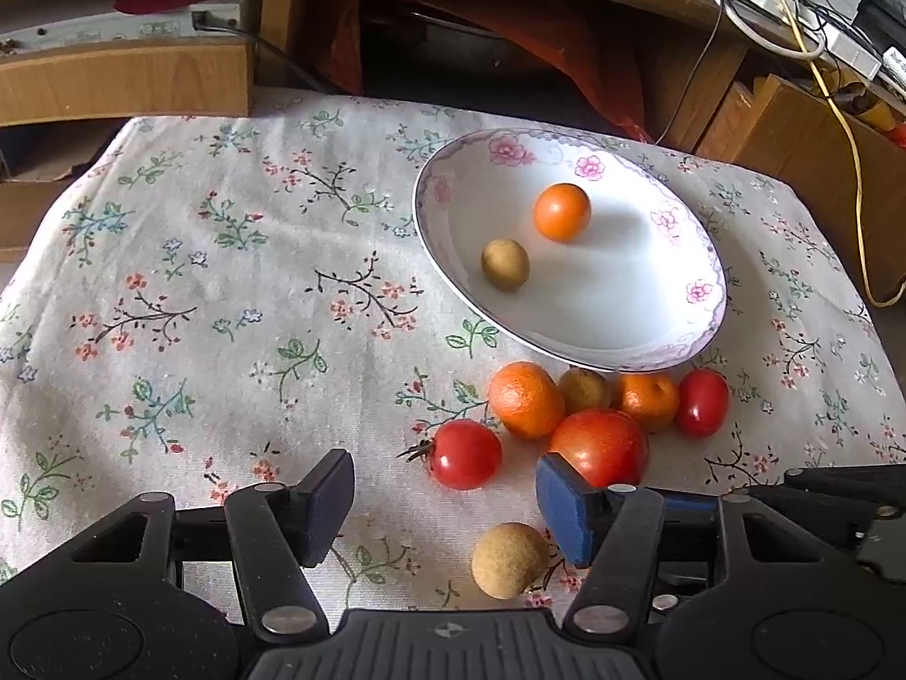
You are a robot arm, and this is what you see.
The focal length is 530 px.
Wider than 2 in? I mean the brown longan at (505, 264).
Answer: No.
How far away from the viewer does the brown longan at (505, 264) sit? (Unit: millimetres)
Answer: About 263 mm.
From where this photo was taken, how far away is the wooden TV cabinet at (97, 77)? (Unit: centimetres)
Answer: The wooden TV cabinet at (97, 77) sits about 28 cm away.
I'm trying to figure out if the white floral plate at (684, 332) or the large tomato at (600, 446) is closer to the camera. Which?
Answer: The large tomato.
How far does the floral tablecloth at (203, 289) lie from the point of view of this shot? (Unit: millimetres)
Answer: 239 mm or so.
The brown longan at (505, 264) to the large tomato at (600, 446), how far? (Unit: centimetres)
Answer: About 11 cm apart.
